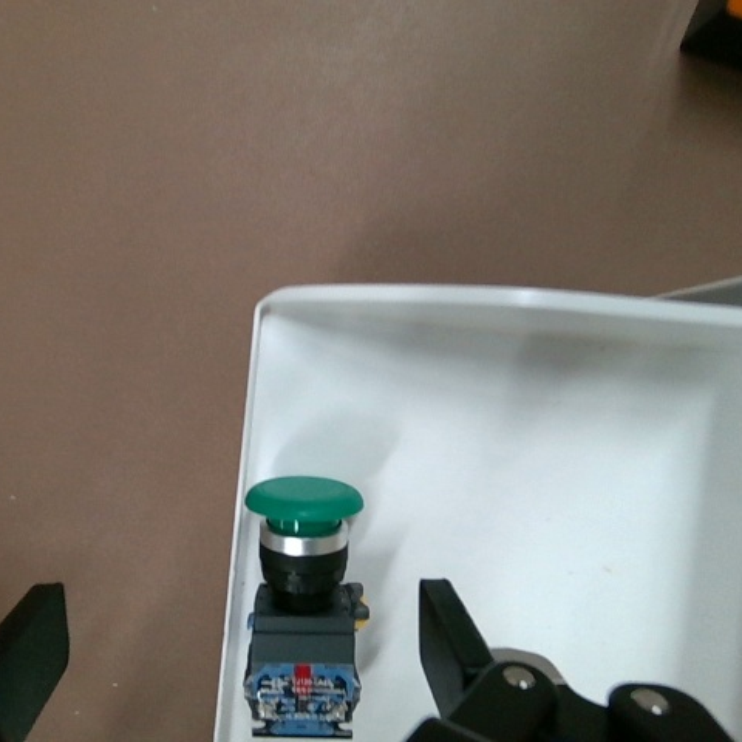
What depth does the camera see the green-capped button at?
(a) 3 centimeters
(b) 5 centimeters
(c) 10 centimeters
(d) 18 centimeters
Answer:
d
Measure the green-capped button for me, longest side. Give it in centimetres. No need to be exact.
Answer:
4 centimeters.
